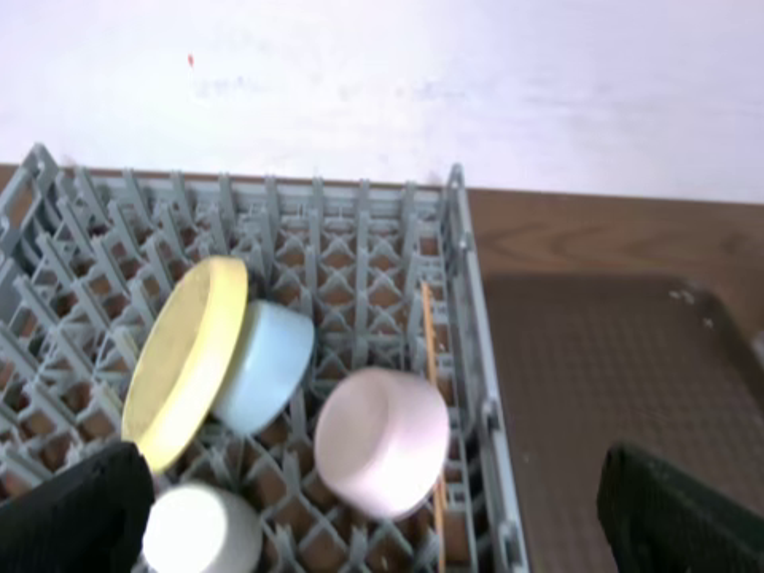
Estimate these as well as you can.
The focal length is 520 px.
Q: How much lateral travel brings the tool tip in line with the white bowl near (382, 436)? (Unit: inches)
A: 0.5 in right.
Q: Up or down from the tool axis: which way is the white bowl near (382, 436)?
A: Down.
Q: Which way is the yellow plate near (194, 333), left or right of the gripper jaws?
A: Left.
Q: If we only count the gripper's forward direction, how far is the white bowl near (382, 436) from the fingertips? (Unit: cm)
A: 21.6 cm.
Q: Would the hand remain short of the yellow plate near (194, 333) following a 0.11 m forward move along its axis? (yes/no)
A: Yes.
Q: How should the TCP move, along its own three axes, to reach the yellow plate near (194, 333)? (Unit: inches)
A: 4.9 in left, 4.9 in down, 10.0 in forward.
